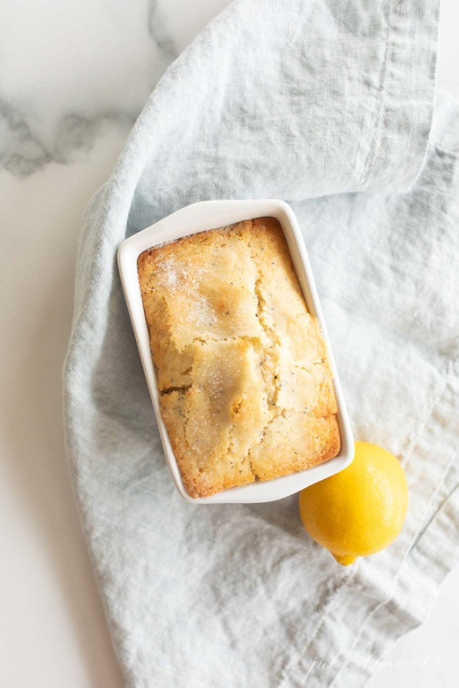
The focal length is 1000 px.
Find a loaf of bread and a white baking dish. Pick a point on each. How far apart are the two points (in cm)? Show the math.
Loaf of bread: at (236, 357), depth ≈ 52.7 cm
White baking dish: at (310, 292), depth ≈ 54.3 cm
Offset across the image ≈ 5.3 cm
Depth offset = 54.3 - 52.7 = 1.6 cm
Straight-line distance = √(offset across the image² + depth offset²) = √(5.3² + 1.6²) = 5.5 cm
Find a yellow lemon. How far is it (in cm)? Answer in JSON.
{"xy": [357, 505], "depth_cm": 56.2}
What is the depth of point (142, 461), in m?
0.593
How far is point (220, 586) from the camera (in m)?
0.610
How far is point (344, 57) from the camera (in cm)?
57.0
